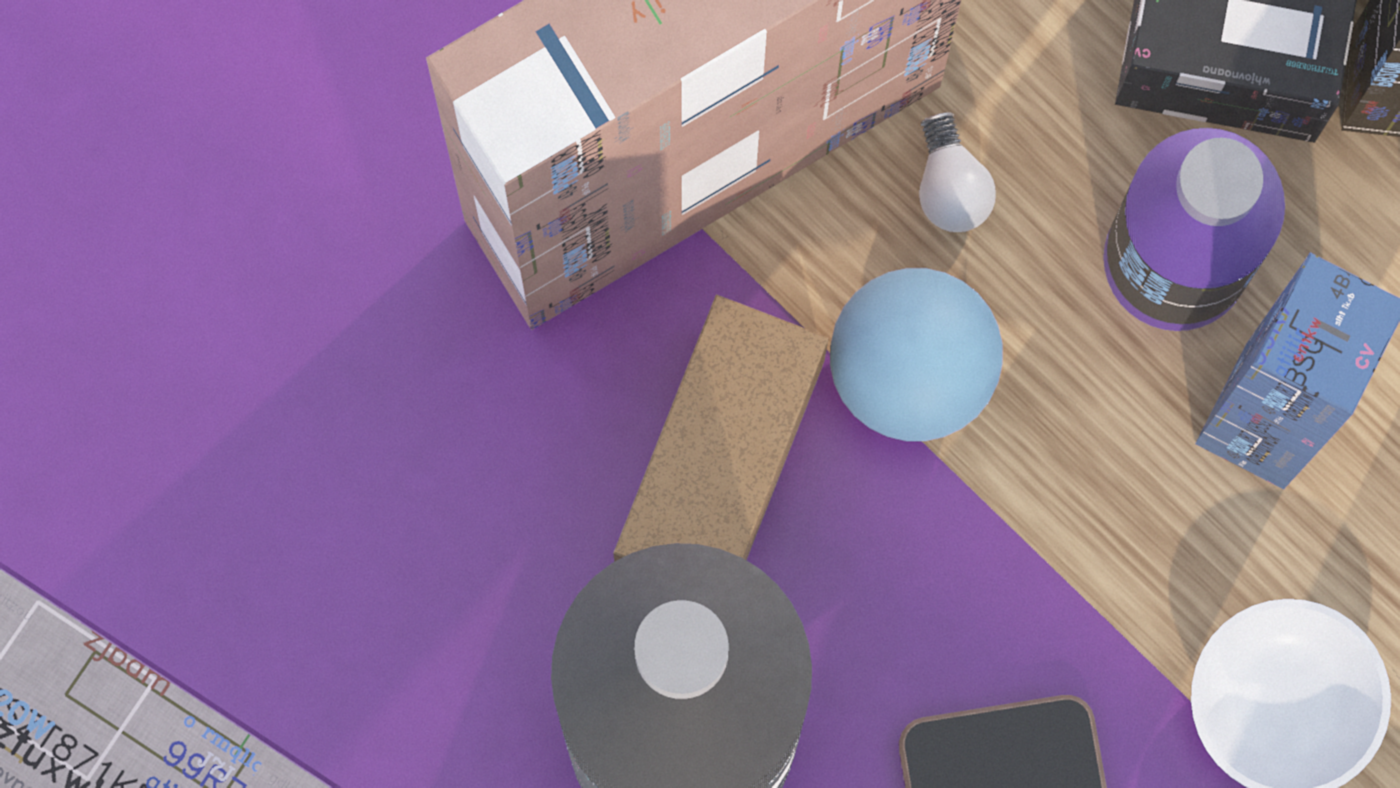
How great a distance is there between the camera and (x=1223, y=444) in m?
1.737

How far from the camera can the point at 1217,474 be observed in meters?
1.763

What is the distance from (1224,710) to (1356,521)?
0.302 ft

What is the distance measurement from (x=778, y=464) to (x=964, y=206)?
13.1 centimetres

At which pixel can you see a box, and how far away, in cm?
[1301, 372], 158.2 cm

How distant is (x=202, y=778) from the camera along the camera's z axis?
246.8 cm

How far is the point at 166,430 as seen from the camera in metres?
1.765

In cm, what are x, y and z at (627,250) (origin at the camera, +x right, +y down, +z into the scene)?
(-2.8, -5.5, 173.1)

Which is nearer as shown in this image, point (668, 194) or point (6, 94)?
point (668, 194)

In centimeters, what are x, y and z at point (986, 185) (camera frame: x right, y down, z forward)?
(11.2, -8.1, 175.6)

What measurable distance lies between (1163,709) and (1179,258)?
0.192 meters

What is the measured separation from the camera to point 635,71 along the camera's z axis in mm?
1511

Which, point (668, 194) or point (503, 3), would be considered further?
point (503, 3)

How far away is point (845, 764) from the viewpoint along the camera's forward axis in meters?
1.744

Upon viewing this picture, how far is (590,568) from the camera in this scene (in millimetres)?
1757

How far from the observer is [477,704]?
174.8cm

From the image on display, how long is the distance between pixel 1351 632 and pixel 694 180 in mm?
309
